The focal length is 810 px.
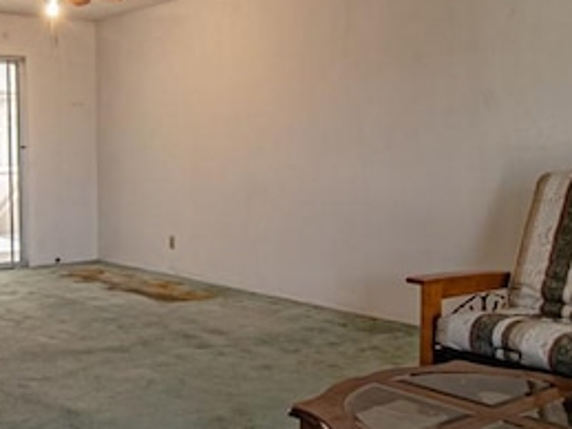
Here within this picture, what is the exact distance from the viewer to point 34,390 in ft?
11.5

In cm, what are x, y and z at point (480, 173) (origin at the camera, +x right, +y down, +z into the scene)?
(103, -22, 438)

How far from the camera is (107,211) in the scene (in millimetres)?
7494

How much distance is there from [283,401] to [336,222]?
2.01m

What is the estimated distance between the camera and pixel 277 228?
225 inches

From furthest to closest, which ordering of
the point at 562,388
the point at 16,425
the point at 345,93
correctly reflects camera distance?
the point at 345,93
the point at 16,425
the point at 562,388

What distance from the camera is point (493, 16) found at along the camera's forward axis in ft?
14.1

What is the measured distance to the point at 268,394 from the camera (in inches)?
137

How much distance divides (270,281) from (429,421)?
3.83 meters

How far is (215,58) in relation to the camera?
618cm

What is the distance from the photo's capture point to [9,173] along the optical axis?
23.5 feet

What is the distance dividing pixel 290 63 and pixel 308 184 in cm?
84

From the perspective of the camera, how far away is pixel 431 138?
461 cm

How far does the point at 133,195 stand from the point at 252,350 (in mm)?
3247

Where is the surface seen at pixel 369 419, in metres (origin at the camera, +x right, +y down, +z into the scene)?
(0.20, 0.50, 2.00)

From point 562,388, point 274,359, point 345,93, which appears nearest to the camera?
point 562,388

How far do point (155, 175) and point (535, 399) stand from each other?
5061mm

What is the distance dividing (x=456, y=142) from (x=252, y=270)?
2.05m

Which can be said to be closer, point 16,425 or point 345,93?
point 16,425

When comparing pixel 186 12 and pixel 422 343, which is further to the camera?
pixel 186 12

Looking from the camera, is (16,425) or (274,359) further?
(274,359)

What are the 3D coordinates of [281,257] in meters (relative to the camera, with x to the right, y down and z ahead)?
(-0.04, 0.30, 5.70)

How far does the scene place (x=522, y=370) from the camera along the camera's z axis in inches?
106
